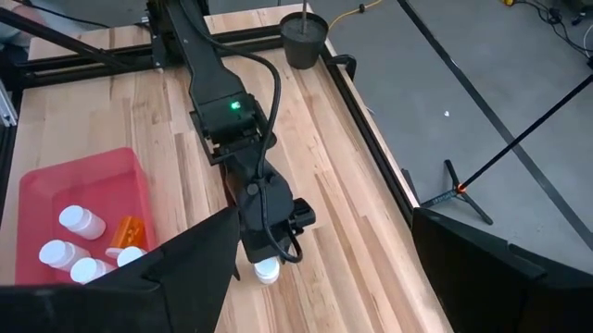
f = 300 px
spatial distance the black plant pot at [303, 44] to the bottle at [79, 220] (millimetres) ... 573
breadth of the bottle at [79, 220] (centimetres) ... 4.3
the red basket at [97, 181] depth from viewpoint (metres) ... 0.594
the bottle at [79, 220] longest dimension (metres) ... 0.073
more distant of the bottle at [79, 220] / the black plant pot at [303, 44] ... black plant pot
